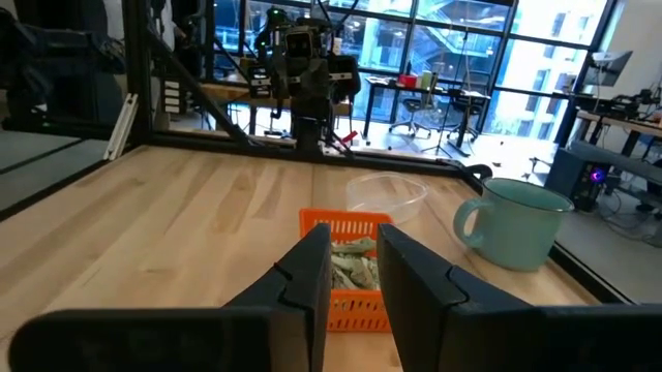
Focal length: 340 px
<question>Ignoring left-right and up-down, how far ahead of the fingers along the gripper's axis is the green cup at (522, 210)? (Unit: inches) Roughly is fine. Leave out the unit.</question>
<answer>11</answer>
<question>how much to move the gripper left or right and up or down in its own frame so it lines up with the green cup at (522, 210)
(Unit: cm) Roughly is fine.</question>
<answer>right by 23, then down by 12</answer>
